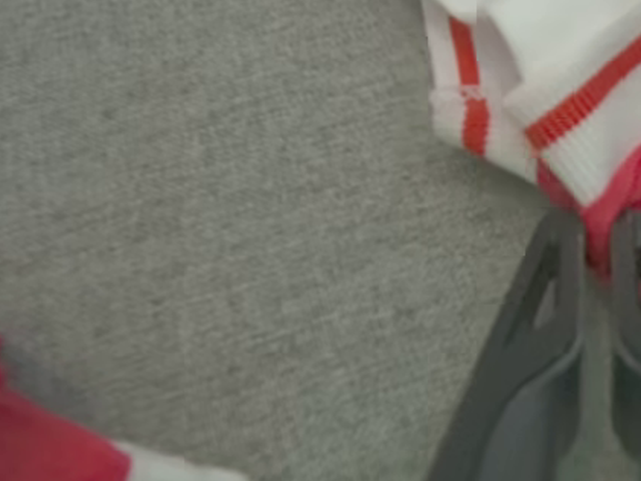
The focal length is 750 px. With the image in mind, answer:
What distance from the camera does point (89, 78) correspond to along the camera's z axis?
5.82 inches

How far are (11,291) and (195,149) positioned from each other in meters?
0.033

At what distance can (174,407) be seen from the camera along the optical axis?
11.3 cm

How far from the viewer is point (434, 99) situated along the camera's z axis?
4.59 inches

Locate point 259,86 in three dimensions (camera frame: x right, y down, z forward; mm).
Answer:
(-10, -27, 138)

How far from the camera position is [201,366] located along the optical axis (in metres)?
0.114

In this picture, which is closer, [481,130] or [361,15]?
[481,130]

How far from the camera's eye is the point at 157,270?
12.4 cm

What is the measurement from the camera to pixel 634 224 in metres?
0.092

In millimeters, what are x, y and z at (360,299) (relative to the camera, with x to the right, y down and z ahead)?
(6, 9, 113)

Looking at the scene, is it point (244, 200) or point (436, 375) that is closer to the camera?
point (436, 375)

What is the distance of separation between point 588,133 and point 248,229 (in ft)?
0.176

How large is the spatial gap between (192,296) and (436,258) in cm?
3.5

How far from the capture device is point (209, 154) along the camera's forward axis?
0.434 feet

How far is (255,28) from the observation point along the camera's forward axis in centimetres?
14.6

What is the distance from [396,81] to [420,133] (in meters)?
0.012

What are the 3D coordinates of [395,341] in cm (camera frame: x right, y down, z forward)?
(1.0, 1.4, 10.8)

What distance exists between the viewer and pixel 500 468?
6.7 cm

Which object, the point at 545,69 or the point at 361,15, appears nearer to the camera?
the point at 545,69

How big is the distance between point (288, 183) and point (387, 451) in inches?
1.81

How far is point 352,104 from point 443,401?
0.054 metres
